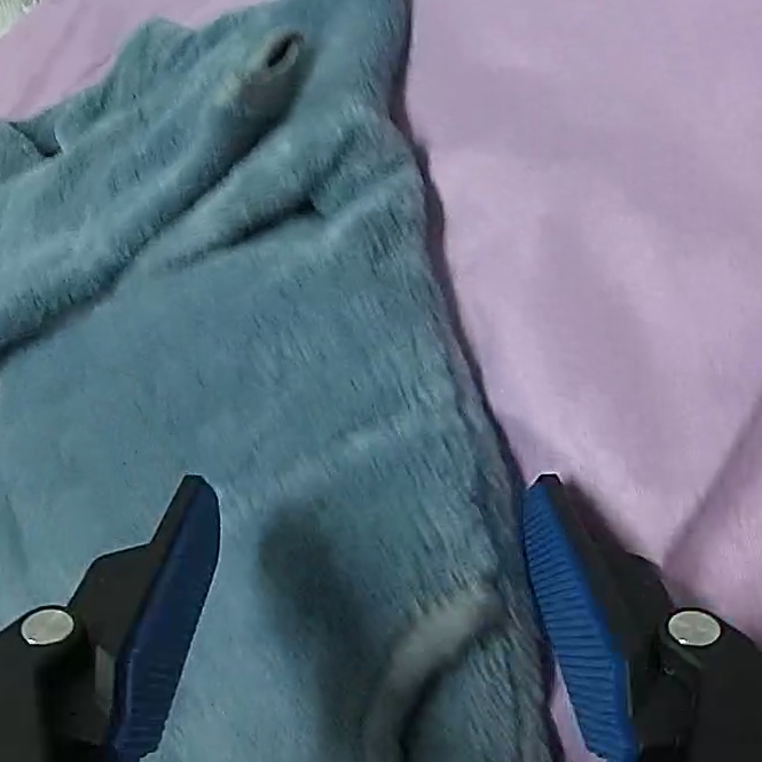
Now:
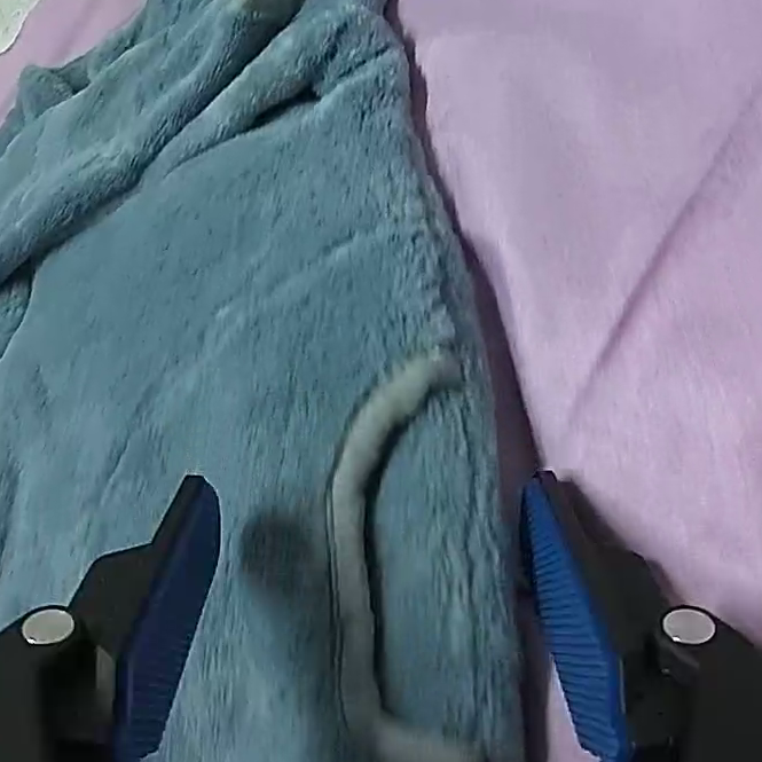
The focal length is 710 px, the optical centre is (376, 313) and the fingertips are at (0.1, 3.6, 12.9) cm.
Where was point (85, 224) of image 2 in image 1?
[54, 327]
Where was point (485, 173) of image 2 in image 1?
[521, 341]
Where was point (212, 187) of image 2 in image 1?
[201, 319]
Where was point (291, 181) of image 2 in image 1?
[296, 334]
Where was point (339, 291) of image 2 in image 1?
[362, 497]
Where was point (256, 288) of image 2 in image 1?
[260, 468]
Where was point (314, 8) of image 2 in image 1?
[314, 107]
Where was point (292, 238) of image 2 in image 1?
[300, 411]
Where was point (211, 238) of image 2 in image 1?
[202, 388]
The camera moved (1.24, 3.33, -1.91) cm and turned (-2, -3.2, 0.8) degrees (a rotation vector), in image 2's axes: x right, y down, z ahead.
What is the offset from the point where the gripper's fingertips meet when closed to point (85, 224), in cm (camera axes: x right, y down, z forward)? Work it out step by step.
Same point in image 1: (54, 327)
Lens distortion: too large to triangulate
Depth: about 25.6 cm
Right of the camera: about -11.2 cm
Down from the camera: about -3.5 cm
From the fingertips = (right, down, depth) - fingertips = (-11.2, -3.5, 25.6) - (0.1, 3.6, 12.9) = (-11.3, -7.1, 12.7) cm
If I closed now, would that point be between the fingertips? no
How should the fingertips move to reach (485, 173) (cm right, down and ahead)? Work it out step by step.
Same point in image 1: (521, 341)
Lens distortion: small
With the camera's turn undone = (521, 341) rotated by (2, 3.2, -0.8) degrees = (563, 314)
Disparity in y = 314 - 173 = 141 px
Pixels from centre = 314 - 313 = 1 px
Depth = (focal length * move down - pixels from centre * move ahead) / disparity = (710 * 3.33 - 1 * (-1.91)) / 141 = (2364.3 - (-1.91)) / 141 = 2366.21 / 141 = 16.8 cm
Right of the camera = (x - centre x) * depth / focal length = (485 - 376) * 16.8 / 710 = 2.6 cm
Down from the camera = (y - centre y) * depth / focal length = (173 - 313) * 16.8 / 710 = -3.3 cm
From the fingertips = (right, down, depth) - fingertips = (2.6, -3.3, 16.8) - (0.1, 3.6, 12.9) = (2.5, -6.9, 3.9) cm
If I closed now, would that point be between the fingertips? no
